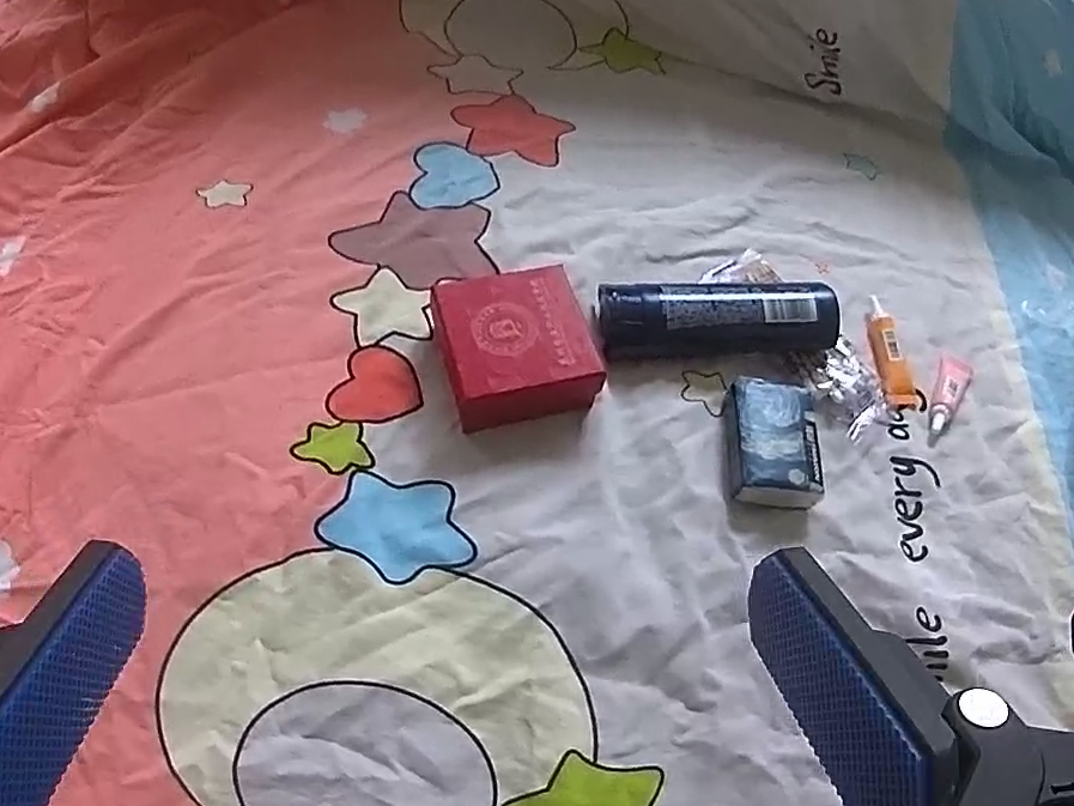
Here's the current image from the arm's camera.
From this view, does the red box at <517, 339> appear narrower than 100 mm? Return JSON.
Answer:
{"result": true}
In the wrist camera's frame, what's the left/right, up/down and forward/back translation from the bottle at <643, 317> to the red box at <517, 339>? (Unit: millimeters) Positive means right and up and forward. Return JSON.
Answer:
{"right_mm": -67, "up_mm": -11, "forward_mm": -22}
